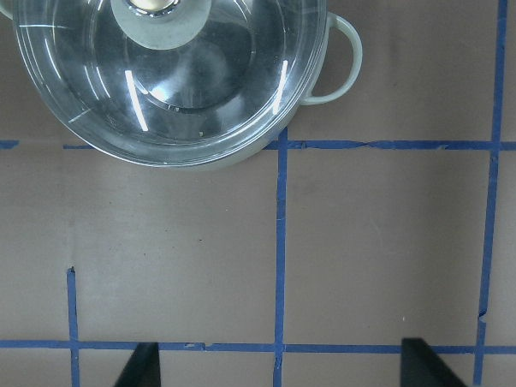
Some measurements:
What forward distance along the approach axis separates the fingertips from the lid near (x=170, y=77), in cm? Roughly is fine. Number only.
27
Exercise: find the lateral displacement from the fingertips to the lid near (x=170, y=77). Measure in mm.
left by 94
